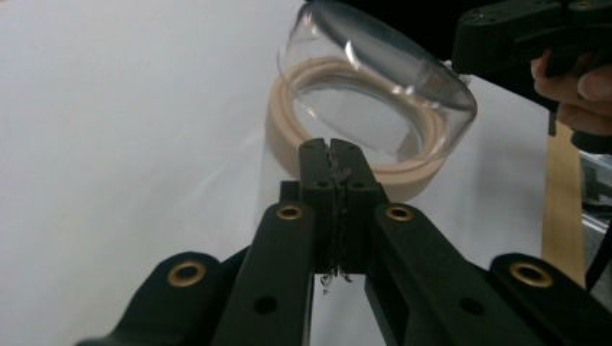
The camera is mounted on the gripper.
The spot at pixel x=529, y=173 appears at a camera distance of 0.269 metres.
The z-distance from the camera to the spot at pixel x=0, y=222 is 0.171 metres.
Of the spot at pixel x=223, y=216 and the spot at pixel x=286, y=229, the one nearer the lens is the spot at pixel x=286, y=229.
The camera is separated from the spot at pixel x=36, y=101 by 0.226 metres.
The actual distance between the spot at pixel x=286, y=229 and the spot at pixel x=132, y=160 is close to 0.181 metres.
